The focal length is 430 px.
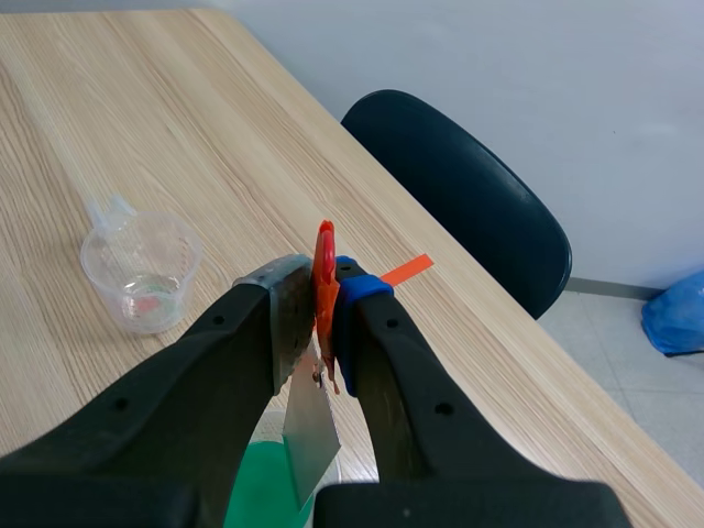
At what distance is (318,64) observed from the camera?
0.910 meters

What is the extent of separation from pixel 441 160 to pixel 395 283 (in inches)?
9.03

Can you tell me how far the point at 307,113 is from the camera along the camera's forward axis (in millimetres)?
693

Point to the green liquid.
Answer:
[259,490]

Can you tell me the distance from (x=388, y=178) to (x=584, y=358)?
4.136 feet

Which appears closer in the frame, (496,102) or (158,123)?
(158,123)

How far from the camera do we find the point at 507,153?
1134 millimetres

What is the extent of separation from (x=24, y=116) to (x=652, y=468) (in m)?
0.847

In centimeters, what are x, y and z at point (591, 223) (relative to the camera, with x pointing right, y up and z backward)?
(75.1, 12.3, -137.9)

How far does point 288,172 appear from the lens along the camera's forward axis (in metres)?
0.599

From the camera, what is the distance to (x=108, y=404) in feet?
0.207

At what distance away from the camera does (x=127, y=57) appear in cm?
65.0

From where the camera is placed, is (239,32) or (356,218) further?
(239,32)

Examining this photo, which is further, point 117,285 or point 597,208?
point 597,208

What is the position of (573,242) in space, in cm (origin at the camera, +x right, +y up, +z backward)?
(73.1, 6.6, -145.4)

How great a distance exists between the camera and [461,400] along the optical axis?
6.7 centimetres

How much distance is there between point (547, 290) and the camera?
0.563m

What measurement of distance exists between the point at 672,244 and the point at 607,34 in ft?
3.041

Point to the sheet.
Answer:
[308,435]
